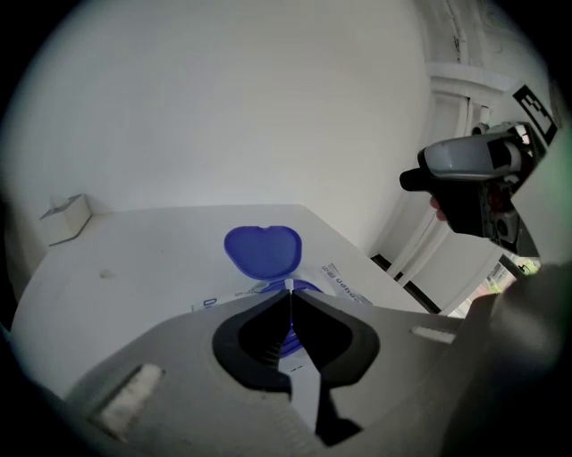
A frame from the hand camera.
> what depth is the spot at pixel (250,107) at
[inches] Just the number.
10.6
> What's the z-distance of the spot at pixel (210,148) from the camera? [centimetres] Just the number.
28.5
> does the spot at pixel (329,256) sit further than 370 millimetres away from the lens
no
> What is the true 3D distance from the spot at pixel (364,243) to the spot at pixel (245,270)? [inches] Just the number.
47.5
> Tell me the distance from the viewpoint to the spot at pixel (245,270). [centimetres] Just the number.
13.9
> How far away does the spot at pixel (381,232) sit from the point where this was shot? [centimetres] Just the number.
118.7
